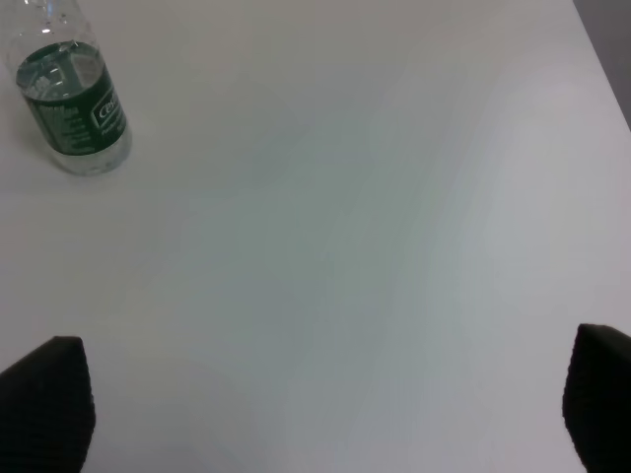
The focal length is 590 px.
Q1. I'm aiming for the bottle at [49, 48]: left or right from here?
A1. Left.

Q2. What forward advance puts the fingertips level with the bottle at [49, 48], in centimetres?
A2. 28.8 cm.

